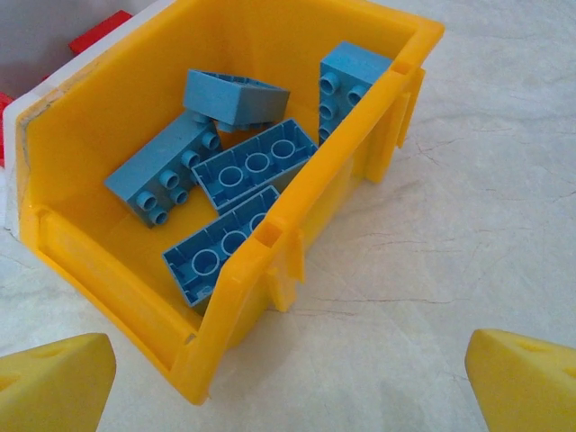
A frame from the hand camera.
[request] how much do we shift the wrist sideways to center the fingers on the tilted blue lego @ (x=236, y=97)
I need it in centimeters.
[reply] 2.5 cm left
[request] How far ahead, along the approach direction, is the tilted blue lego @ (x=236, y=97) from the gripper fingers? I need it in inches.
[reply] 4.3 in
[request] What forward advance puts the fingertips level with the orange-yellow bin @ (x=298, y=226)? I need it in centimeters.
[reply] 3.2 cm
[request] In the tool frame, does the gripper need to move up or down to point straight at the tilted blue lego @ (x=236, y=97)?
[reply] up
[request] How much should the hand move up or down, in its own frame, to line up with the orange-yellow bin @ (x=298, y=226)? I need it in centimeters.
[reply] 2.0 cm up
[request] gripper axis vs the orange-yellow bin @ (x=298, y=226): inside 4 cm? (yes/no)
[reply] yes
